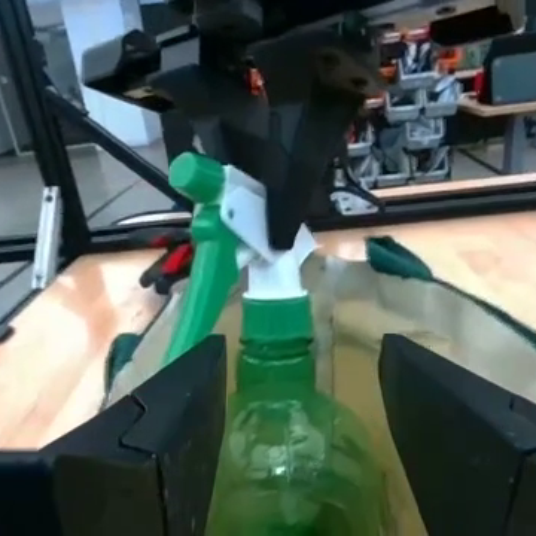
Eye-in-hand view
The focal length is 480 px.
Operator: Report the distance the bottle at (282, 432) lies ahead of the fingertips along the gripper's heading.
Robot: 4.9 cm
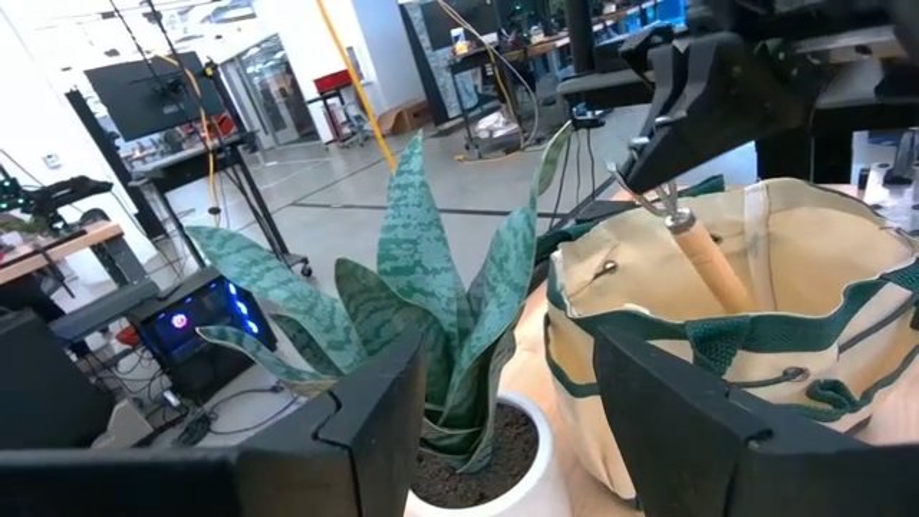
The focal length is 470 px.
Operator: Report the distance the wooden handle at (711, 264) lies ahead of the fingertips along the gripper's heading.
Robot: 15.7 cm
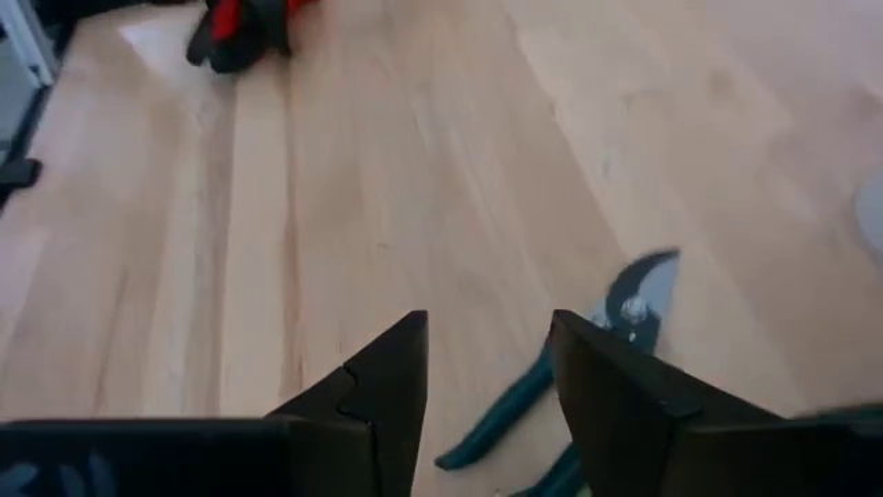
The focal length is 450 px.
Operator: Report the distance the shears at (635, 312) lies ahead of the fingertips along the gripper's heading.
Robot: 10.2 cm
